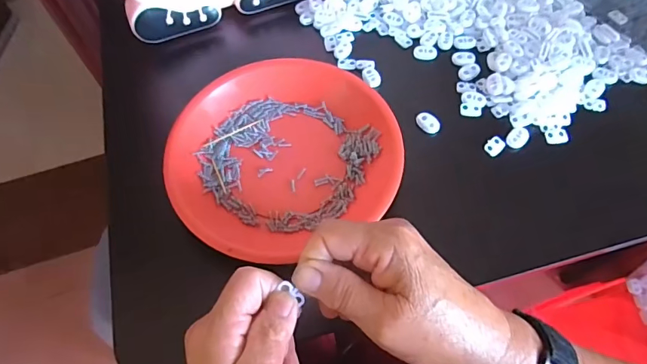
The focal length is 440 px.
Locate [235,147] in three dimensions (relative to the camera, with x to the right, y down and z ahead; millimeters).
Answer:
(-80, -31, 395)

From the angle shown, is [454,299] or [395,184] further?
[395,184]

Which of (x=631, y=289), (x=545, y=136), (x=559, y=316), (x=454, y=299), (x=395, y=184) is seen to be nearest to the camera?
(x=454, y=299)

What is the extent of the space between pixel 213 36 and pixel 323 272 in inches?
13.51

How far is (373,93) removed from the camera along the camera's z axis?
39.2cm

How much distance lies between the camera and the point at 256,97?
415mm

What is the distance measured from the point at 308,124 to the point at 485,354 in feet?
0.80

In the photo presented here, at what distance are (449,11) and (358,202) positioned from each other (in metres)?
0.24

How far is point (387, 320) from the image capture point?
0.23 meters

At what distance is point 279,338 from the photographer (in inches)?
9.29

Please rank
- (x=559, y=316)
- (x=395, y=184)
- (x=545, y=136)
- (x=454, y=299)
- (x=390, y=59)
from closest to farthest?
1. (x=454, y=299)
2. (x=395, y=184)
3. (x=545, y=136)
4. (x=390, y=59)
5. (x=559, y=316)

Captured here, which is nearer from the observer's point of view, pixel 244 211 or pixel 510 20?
pixel 244 211

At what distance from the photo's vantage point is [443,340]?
0.775 ft

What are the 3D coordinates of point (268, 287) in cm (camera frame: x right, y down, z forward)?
(-3.2, 6.2, 25.5)

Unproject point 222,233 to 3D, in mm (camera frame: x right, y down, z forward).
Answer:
(-80, 40, 343)

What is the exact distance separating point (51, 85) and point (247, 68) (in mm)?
1428

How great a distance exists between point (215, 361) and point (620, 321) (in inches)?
24.08

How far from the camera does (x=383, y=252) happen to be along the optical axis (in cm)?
24.3

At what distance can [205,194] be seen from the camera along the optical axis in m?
0.37

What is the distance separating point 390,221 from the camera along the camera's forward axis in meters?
0.26

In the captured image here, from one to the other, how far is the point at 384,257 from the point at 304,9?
329 mm

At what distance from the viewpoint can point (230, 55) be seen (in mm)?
508
